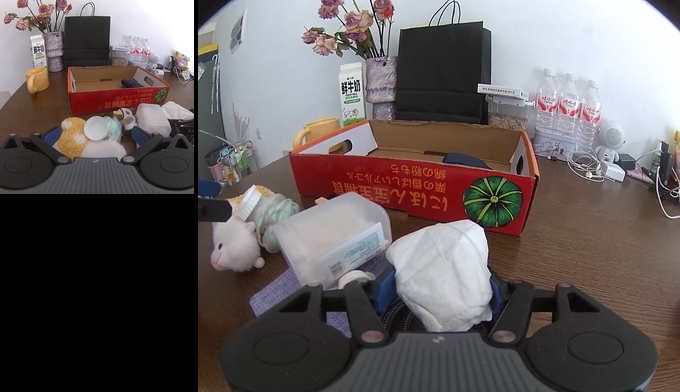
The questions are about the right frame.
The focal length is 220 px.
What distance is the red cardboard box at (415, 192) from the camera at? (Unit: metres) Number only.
0.236
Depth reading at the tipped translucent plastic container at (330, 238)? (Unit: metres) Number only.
0.137
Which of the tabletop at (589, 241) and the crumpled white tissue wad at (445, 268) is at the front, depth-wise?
crumpled white tissue wad
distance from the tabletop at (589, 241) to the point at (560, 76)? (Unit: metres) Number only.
0.488
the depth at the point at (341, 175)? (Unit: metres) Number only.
0.251
